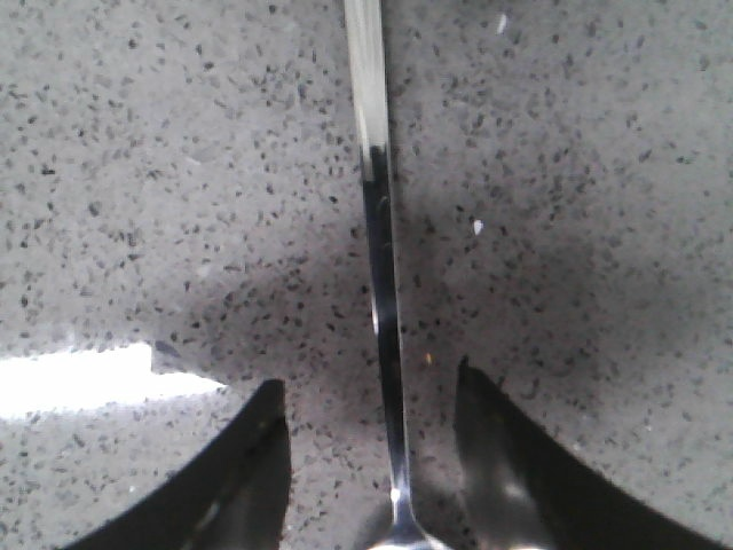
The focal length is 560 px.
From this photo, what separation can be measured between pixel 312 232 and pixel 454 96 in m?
0.050

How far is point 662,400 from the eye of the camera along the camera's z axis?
0.157 meters

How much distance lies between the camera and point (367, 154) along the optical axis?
143mm

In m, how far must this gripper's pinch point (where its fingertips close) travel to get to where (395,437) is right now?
0.039

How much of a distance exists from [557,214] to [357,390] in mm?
70

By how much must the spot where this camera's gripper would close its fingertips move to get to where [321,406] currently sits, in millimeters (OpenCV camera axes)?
(-14, 6, 34)

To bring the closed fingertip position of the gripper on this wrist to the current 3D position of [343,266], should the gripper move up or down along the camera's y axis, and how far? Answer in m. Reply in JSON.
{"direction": "up", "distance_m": 0.031}

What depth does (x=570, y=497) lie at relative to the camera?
0.070 m

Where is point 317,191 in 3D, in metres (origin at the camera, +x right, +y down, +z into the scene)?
(-0.012, -0.018, 0.144)

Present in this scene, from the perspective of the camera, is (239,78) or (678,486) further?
(678,486)

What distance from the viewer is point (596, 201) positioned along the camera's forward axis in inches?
5.89

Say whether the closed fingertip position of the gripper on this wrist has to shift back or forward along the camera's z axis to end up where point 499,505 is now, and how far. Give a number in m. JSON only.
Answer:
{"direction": "back", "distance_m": 0.032}

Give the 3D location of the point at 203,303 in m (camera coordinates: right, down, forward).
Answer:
(-0.041, 0.011, 0.145)

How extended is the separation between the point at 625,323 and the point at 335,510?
9.3 cm

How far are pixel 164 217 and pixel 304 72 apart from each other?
0.165 ft

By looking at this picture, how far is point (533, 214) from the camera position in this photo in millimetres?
149

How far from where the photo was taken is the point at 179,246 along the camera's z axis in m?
0.143

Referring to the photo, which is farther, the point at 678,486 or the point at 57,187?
the point at 678,486

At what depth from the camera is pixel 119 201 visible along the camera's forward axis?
14.1 centimetres

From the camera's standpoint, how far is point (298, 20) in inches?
5.48

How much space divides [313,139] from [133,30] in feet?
0.163

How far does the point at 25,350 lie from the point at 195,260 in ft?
0.157

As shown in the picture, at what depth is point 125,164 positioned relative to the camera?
0.140 m

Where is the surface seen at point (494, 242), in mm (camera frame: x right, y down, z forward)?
(35, -5, 149)
